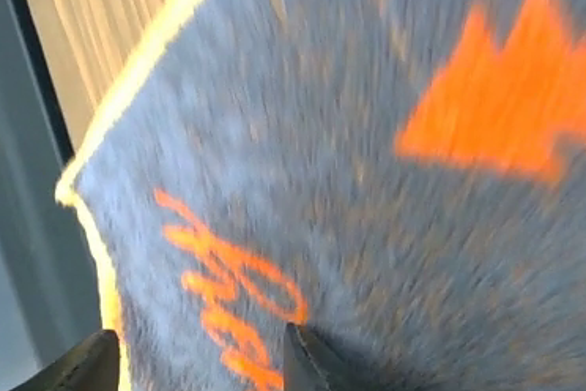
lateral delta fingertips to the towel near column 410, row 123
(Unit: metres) Right by 0.040 metres
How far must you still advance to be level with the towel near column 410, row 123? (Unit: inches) 0.5 inches
